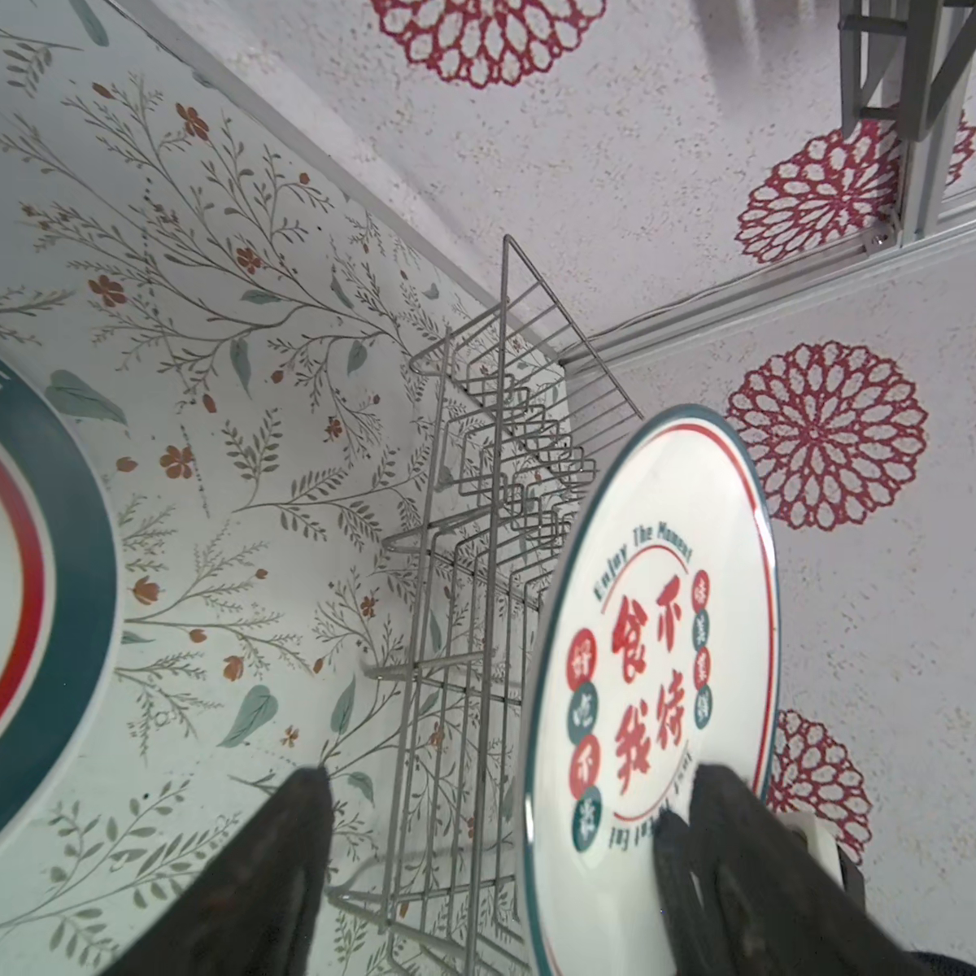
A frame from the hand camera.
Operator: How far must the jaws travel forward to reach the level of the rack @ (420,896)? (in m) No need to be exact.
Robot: 0.12 meters
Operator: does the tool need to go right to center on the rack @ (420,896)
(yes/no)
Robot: no
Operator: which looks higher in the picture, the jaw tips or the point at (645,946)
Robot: the jaw tips
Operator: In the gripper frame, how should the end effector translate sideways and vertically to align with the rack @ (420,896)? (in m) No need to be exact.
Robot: 0.05 meters left / 0.26 meters down
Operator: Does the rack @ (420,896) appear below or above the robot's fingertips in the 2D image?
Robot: below
